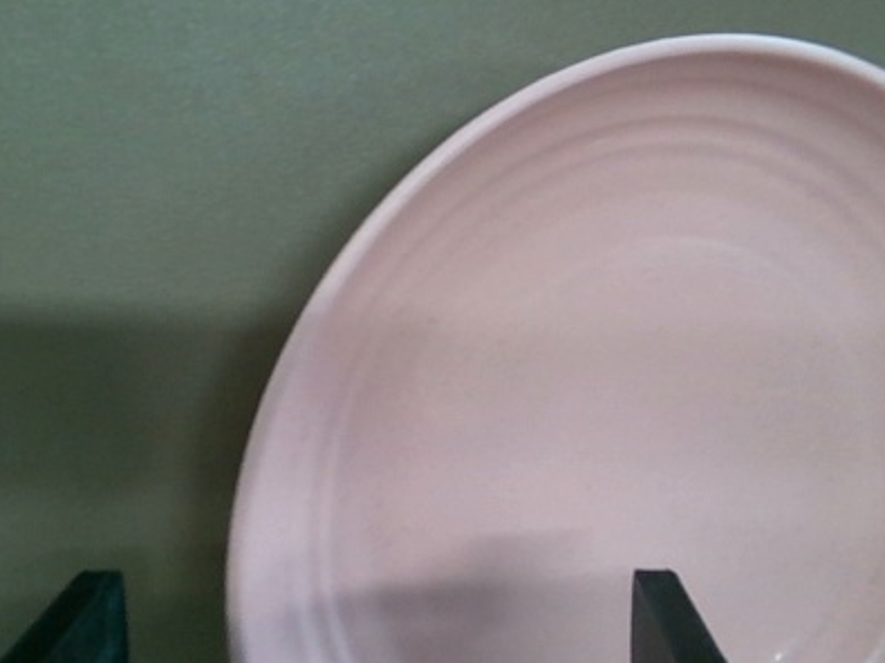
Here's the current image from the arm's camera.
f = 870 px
Query: Quick one: lateral offset from the jaws to the pink plate @ 673,411, in mm? Digits only. Use signs: + is right.
Result: 63
Query: How much does the wrist need to advance for the fingertips to be even with the pink plate @ 673,411, in mm? Digits only.
Result: 31
Query: Vertically, in the gripper's view, how far is the pink plate @ 673,411 from the jaws' center line, in mm? Digits only. Positive means up.
Result: 27
